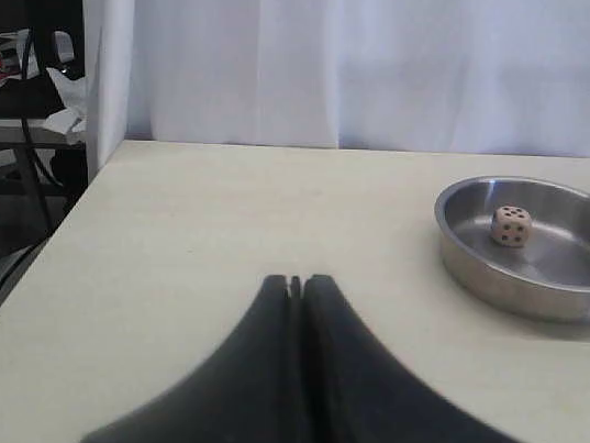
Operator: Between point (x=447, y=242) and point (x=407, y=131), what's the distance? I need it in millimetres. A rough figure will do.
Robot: Straight line: 272 mm.
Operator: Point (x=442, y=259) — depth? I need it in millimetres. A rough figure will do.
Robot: Looks like 478 mm.
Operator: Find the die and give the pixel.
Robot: (x=512, y=226)
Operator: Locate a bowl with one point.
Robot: (x=527, y=297)
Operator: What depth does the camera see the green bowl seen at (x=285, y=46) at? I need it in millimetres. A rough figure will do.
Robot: This image doesn't seem to have a green bowl in it.
